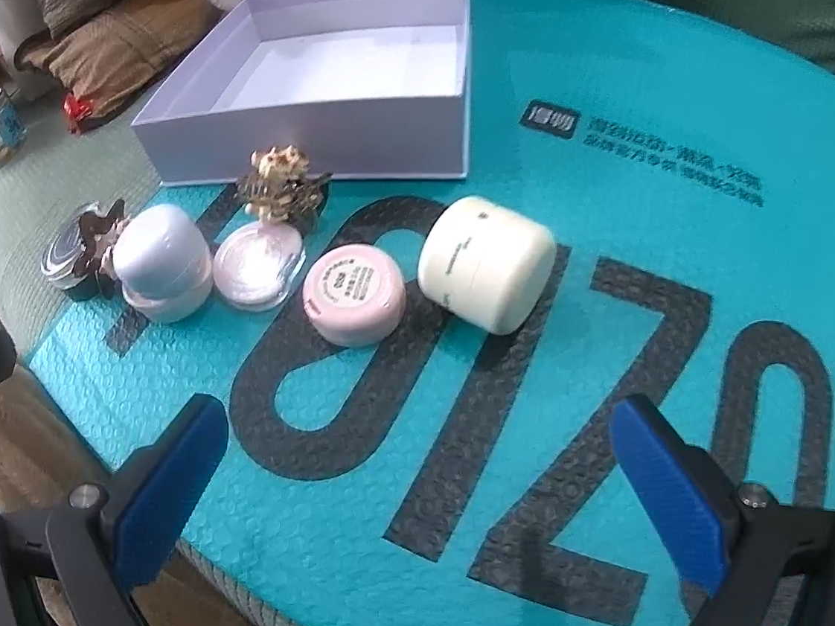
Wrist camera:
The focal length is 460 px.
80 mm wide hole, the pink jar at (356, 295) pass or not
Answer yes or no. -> yes
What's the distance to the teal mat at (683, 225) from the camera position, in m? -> 0.241 m
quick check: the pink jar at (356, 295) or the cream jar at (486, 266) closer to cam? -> the cream jar
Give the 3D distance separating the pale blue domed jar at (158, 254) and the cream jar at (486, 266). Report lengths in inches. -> 5.9 in
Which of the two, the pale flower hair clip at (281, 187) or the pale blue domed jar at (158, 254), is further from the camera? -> the pale flower hair clip
